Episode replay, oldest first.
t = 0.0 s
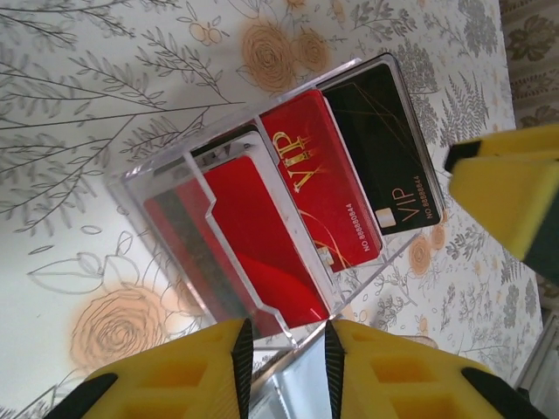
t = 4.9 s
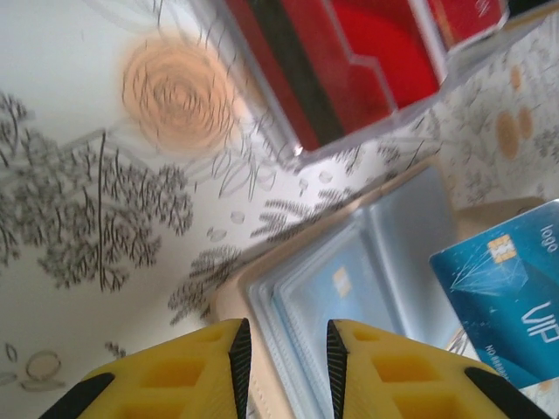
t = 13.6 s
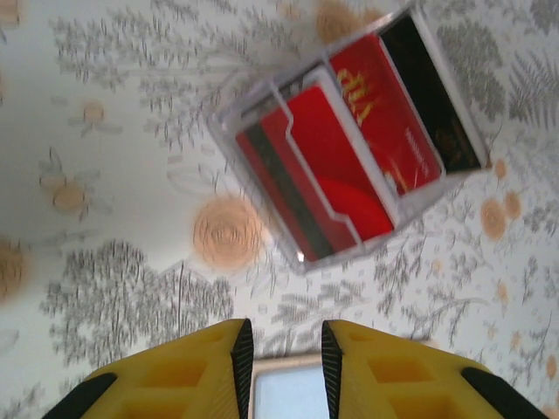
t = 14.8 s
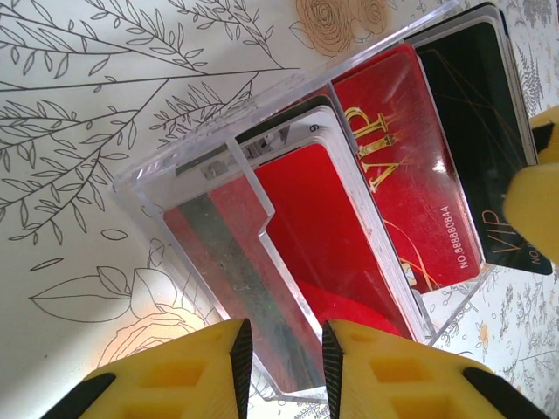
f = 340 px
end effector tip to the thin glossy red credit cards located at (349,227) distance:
3 cm.
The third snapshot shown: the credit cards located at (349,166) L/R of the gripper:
Right.
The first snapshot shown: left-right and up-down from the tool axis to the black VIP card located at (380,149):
5 cm to the right / 3 cm up.
